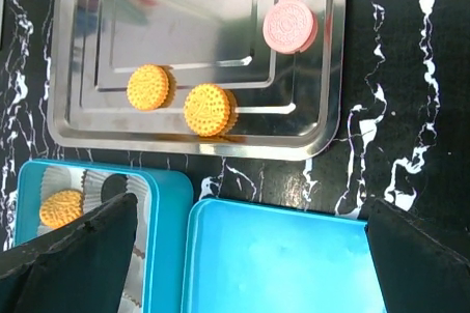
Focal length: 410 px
Does the hand show up to the left of the tray @ (128, 16) in the frame? Yes or no?
No
Should the robot shift its gripper right or left to close the space between the gripper and the orange cookie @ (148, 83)?
Left
Where is the tray @ (128, 16) vertically in the frame compared to the orange cookie, up or down?
Up
